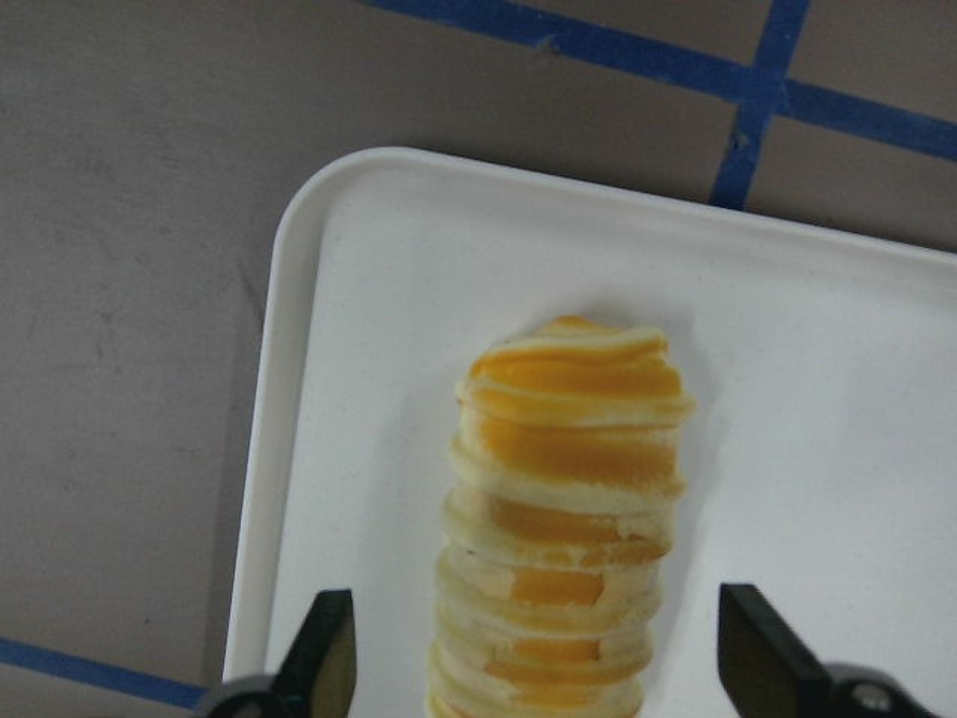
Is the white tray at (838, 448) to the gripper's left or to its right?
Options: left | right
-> right
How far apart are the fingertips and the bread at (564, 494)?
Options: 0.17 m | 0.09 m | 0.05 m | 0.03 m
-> 0.03 m
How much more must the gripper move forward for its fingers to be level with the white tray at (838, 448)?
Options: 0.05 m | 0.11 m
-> 0.05 m
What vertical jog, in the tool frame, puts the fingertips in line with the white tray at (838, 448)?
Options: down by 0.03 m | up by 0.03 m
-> up by 0.03 m
